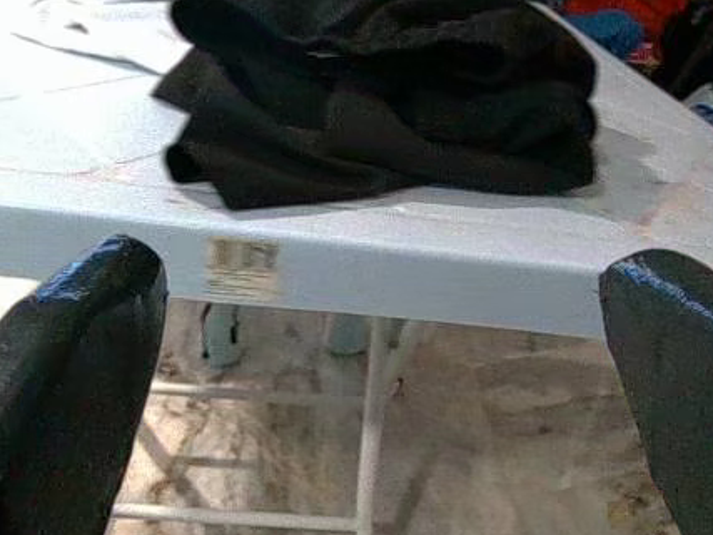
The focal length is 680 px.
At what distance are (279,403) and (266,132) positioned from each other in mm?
962

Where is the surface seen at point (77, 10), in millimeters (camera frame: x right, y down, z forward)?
(-211, -193, 486)

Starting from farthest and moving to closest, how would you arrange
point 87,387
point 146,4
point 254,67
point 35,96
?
point 146,4 > point 35,96 > point 254,67 > point 87,387

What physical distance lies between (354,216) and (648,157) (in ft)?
0.813

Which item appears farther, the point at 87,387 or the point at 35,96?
the point at 35,96

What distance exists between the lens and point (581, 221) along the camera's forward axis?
14.04 inches

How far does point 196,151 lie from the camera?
1.054ft

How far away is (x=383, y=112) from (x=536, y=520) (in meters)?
0.963

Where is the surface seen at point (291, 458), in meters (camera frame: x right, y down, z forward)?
(-0.112, 0.327, 1.160)

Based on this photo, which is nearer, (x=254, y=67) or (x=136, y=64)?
(x=254, y=67)

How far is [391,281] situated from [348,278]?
0.81 inches

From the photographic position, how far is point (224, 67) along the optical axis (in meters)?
0.364

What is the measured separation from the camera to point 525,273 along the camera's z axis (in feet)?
1.051

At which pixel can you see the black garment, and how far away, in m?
(383,87), 0.359 m

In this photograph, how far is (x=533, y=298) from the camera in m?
0.327

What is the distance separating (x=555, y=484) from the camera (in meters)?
1.199

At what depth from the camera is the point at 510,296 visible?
0.326m

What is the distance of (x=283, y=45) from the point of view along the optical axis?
1.187 feet
